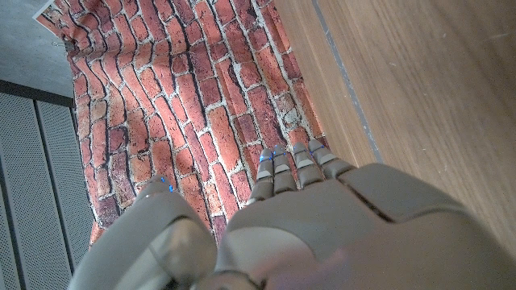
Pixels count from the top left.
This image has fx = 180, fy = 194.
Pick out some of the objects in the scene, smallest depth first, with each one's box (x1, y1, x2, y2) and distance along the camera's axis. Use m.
red brick-pattern cloth: [38, 0, 325, 242]; 0.570 m
gray perforated metal panel: [37, 102, 93, 266]; 1.197 m

